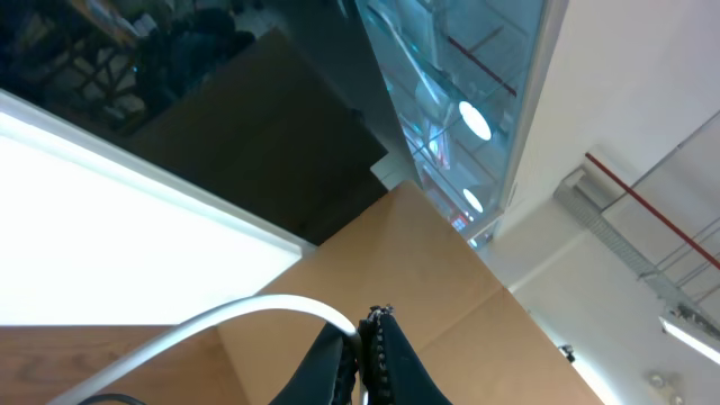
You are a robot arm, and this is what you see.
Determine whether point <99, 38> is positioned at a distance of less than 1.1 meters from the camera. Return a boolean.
true
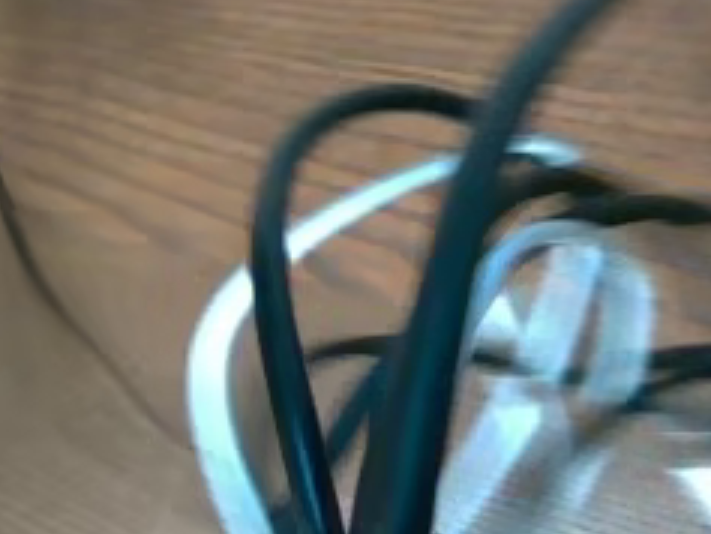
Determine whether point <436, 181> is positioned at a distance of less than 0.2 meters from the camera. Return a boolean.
false
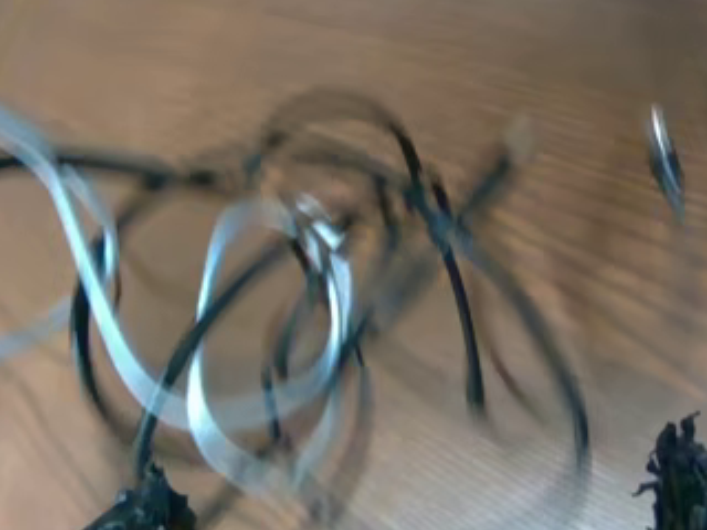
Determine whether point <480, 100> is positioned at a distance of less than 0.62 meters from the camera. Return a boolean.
true
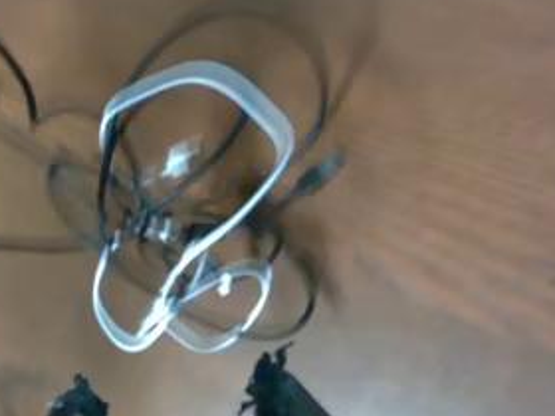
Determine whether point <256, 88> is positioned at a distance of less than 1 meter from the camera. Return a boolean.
true
